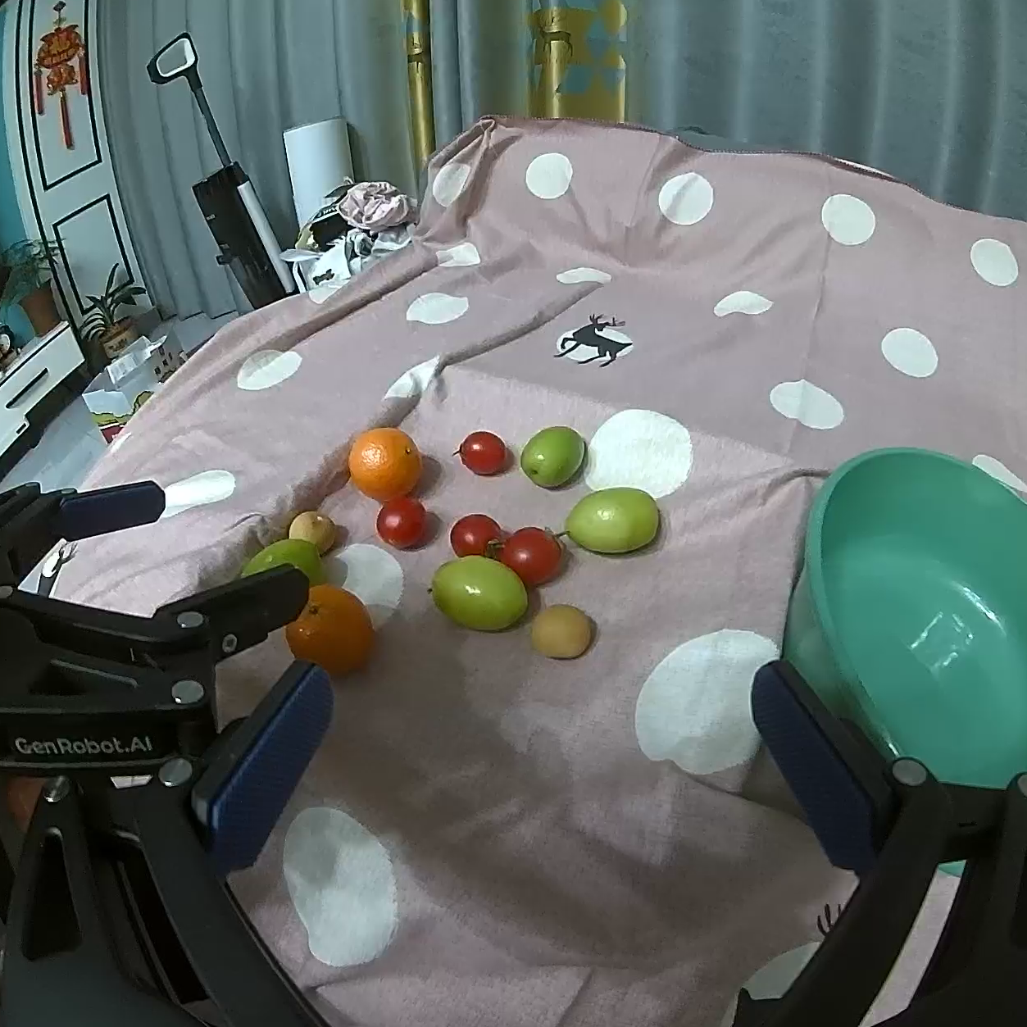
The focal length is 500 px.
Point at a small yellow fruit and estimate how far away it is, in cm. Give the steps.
Pixel: (561, 631)
Edge pixels: (530, 631), (592, 631)
Span in the image = 592 - 530 = 62 px
Actual span ≈ 2.8 cm
Depth = focal length · actual span / span in the image = 500 · 2.8 / 62 = 22.6 cm
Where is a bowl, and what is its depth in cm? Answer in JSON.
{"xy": [943, 620], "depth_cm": 22.7}
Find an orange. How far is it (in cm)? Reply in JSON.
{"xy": [383, 457], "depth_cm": 28.6}
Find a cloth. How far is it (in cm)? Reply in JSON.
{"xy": [515, 849], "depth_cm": 16.1}
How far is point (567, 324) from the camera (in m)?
0.47
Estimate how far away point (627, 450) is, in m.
0.32
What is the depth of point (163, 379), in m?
0.81
